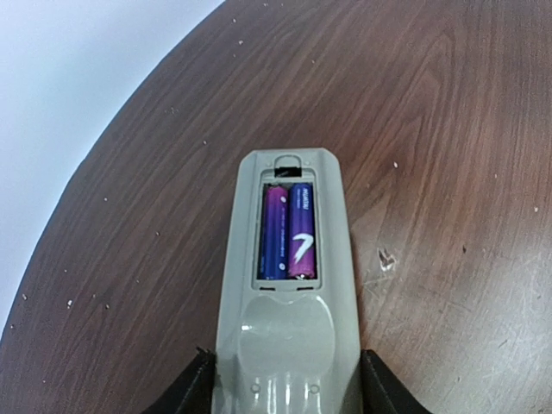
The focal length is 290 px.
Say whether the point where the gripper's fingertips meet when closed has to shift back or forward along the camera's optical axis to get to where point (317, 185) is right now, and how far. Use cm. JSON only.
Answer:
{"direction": "forward", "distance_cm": 3.0}

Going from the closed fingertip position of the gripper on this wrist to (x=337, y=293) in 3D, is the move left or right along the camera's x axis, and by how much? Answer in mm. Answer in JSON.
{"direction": "right", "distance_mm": 17}

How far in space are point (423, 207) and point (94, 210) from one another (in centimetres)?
36.8

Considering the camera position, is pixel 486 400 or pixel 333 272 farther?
pixel 486 400

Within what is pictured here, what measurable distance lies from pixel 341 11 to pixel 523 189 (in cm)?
31.7

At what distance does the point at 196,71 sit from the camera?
0.364 m

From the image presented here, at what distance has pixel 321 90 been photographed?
26.9 centimetres

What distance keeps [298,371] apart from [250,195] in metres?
0.074

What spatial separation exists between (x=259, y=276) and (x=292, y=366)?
0.034m

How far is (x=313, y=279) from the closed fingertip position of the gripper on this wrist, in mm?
33

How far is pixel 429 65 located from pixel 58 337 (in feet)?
1.724

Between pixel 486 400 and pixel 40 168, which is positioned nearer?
pixel 486 400

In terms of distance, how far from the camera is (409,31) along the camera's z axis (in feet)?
0.884

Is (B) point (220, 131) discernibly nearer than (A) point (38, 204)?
Yes

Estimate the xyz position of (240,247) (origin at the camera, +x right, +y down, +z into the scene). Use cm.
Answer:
(-1.6, 1.2, 10.9)

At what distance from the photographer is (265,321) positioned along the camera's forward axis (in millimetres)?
88

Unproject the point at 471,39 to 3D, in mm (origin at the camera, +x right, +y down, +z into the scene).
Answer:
(213, -200, 239)

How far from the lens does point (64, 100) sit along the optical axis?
342 mm

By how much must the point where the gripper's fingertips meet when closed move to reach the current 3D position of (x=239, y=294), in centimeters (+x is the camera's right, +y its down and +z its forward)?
(-1.6, -2.6, 0.3)

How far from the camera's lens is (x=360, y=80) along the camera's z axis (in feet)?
0.852

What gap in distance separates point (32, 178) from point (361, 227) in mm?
484

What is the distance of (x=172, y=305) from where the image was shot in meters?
0.229

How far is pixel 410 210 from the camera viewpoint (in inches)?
7.72

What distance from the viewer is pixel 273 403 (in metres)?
0.072

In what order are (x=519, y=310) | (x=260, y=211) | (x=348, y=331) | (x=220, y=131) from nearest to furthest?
(x=348, y=331) → (x=260, y=211) → (x=519, y=310) → (x=220, y=131)

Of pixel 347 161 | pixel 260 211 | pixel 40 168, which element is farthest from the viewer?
pixel 40 168

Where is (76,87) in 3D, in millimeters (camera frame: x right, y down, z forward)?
(-330, -204, 350)
